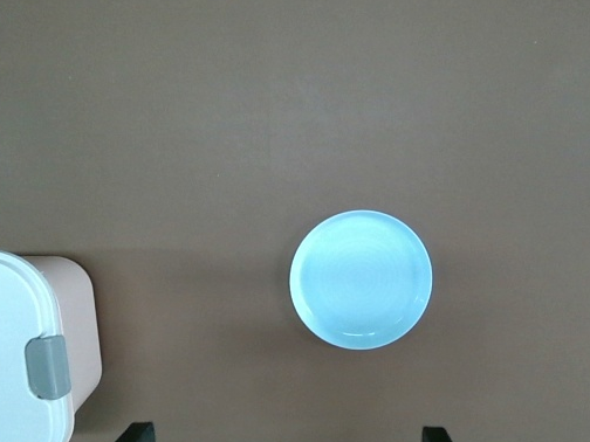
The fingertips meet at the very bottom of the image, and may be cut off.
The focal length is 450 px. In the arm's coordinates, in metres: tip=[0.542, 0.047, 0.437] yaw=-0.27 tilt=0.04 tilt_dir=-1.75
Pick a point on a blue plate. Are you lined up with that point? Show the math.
Blue plate: pixel (359, 282)
Where the gripper would land: (309, 264)
Gap right in the image ≈ 0.066 m
Gap up in the image ≈ -0.025 m
Image right, in the arm's axes = (cos(yaw), sin(yaw)) = (cos(-0.27), sin(-0.27)) = (0.964, -0.267)
Image up, in the arm's axes = (-sin(yaw), cos(yaw)) = (0.267, 0.964)
Move = gap right × image right + gap up × image up = 0.066 × (0.964, -0.267) + (-0.025) × (0.267, 0.964) = (0.057, -0.042) m
Goal = tip + move = (0.542, 0.047) + (0.057, -0.042) = (0.599, 0.005) m
Distance to move = √(0.057² + (-0.042)²) = 0.071 m
Lined up (within 0.02 m)? 0.071 ≥ 0.02, so no
